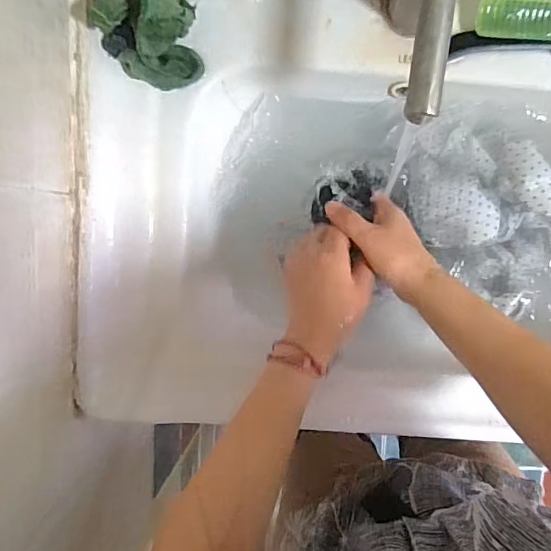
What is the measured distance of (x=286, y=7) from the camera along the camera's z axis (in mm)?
475

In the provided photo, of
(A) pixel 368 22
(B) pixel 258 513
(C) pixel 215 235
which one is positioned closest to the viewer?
(B) pixel 258 513

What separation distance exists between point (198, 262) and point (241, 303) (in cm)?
7.1

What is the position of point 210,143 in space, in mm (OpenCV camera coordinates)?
(-63, -134, 525)

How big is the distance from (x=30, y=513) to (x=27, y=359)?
0.14m

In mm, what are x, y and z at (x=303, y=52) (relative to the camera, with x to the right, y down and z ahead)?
(31, -216, 490)

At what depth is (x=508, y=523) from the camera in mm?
296

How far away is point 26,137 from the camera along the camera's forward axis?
1.356 ft

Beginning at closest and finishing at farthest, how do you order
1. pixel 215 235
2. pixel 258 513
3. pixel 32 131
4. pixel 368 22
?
1. pixel 258 513
2. pixel 32 131
3. pixel 368 22
4. pixel 215 235

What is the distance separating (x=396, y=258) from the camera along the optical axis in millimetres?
416

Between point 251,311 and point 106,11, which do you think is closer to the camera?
point 106,11

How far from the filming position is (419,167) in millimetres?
527

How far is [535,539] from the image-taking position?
0.893 feet

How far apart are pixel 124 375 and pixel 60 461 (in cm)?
9.7

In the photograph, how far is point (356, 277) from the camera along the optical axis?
1.399ft

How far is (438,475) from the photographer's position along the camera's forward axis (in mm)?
439

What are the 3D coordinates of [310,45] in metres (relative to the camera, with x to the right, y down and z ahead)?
(0.037, -0.222, 0.488)

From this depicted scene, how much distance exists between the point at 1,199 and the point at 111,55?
17.6 cm

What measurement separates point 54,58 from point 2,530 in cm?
38.8

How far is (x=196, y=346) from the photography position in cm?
55.0

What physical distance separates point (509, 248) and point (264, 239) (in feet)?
0.91

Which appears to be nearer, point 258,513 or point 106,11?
point 258,513

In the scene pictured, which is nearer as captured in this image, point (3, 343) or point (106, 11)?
point (3, 343)
